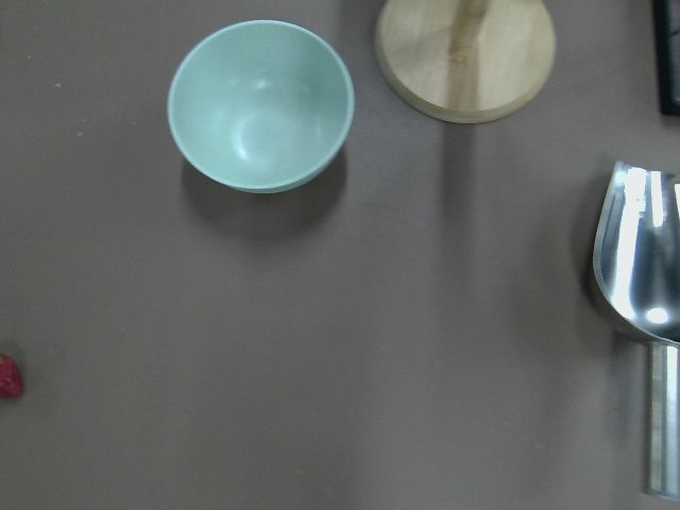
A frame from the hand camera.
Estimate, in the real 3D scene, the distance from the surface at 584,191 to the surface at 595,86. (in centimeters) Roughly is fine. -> 9 centimeters
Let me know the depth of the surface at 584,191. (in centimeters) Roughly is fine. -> 38 centimeters
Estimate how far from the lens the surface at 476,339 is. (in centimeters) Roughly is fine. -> 36 centimeters
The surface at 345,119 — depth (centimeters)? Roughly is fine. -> 36 centimeters
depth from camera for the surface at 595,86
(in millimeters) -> 394 millimeters
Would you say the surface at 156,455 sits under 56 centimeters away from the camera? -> Yes
